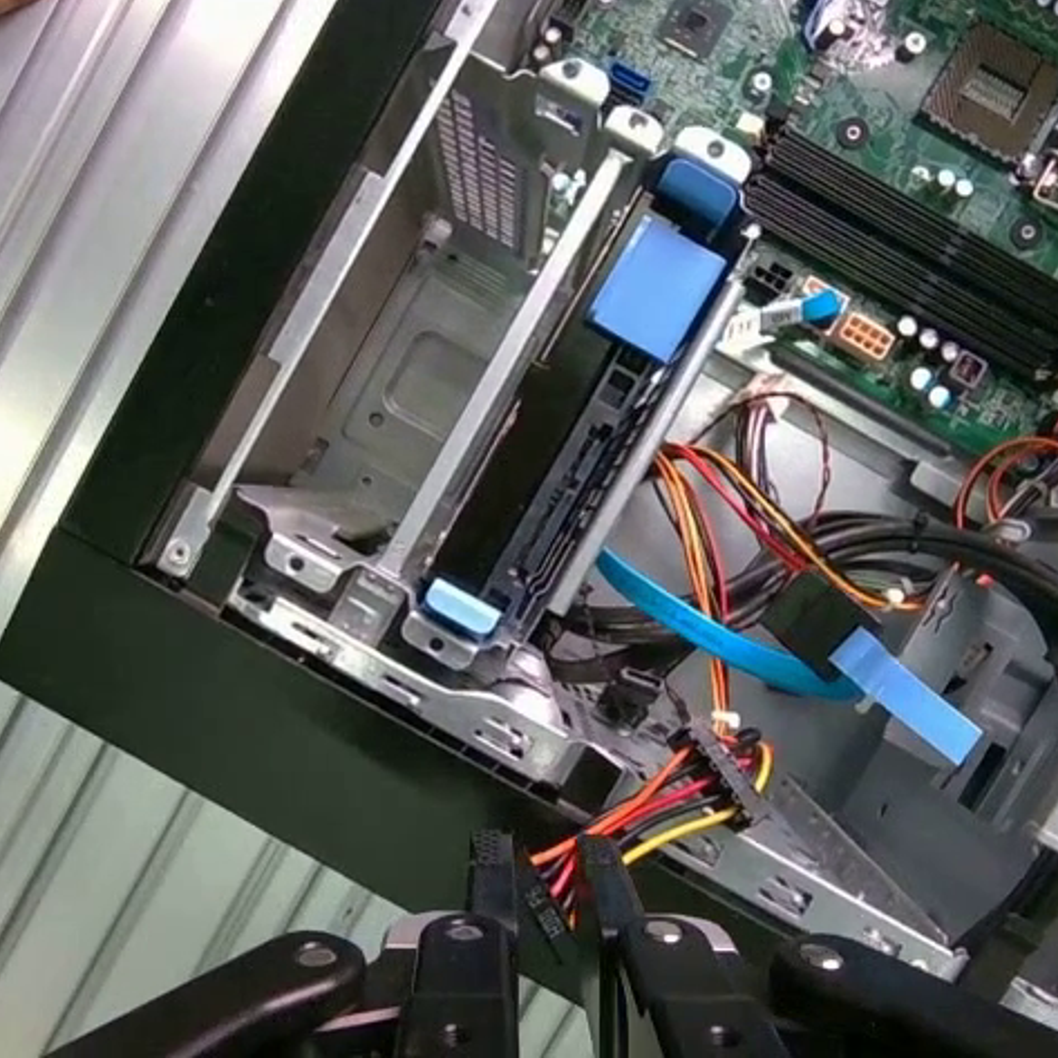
The true width of the square chip seen at (x=996, y=90) is 4.1 cm.
The distance between the lens and the square chip seen at (x=996, y=90) is 32.4 cm.
The distance between the lens and the motherboard is 32.6 cm.
